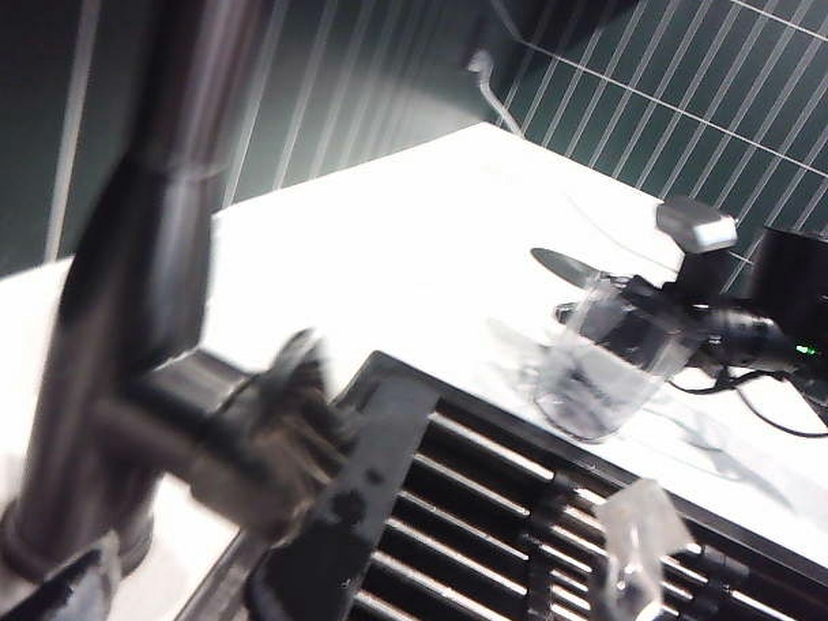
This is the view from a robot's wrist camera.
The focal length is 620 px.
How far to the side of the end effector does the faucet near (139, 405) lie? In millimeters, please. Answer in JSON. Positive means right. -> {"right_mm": -63}
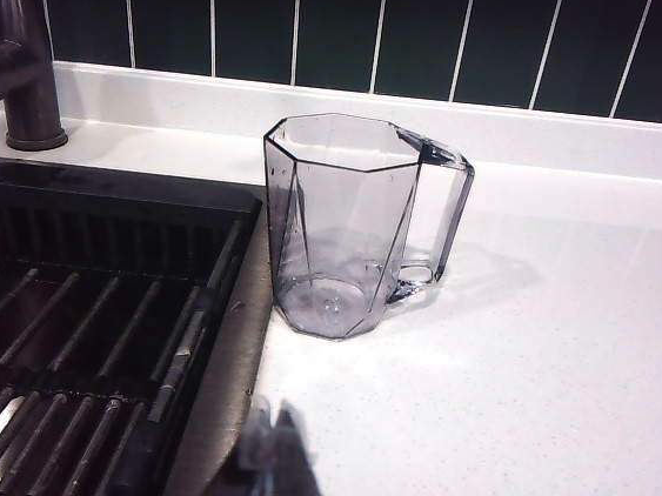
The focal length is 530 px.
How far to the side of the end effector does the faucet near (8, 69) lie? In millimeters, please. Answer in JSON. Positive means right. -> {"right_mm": -235}
